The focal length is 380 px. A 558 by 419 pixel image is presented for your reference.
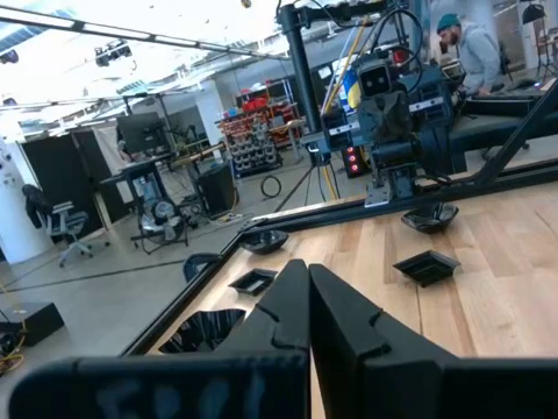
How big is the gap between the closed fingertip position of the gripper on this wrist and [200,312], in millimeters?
400

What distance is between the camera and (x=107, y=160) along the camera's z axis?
195.39 inches

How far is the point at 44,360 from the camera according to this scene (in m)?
2.552

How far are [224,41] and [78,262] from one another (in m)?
3.223

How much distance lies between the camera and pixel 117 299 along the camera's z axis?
3.023 meters

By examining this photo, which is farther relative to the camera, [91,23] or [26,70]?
[26,70]

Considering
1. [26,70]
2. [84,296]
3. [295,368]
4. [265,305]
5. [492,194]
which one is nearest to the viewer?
[295,368]

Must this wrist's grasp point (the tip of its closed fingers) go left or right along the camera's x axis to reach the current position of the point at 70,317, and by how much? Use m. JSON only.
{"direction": "left", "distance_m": 1.729}

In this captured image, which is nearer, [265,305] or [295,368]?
[295,368]

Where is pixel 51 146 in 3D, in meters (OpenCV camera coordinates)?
(-2.808, -0.781, 4.605)

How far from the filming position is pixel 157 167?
179.91 inches

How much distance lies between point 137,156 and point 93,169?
35.48 inches

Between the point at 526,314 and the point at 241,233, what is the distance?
20.51 inches

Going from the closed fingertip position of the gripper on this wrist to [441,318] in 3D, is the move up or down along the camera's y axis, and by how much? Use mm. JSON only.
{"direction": "down", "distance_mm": 80}

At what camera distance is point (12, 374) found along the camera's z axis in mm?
2524

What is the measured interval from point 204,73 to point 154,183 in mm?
1676

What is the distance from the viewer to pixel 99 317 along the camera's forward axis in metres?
2.839

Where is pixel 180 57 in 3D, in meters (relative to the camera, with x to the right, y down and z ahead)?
(-1.281, -1.970, 4.886)

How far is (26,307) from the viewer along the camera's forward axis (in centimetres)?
308.8

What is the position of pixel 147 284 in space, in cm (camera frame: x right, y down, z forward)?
(-109.7, 62.3, 310.6)

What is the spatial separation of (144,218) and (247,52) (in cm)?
243.8

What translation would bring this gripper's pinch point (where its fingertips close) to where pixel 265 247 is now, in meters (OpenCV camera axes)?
(-0.032, 0.043, 0.515)

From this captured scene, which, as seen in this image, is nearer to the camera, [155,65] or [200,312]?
[200,312]

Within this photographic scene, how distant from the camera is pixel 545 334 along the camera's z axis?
0.944 ft

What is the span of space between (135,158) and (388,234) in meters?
4.345

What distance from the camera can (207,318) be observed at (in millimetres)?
470

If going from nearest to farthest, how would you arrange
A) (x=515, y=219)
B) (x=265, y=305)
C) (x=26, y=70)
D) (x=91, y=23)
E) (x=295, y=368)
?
(x=295, y=368), (x=265, y=305), (x=515, y=219), (x=91, y=23), (x=26, y=70)
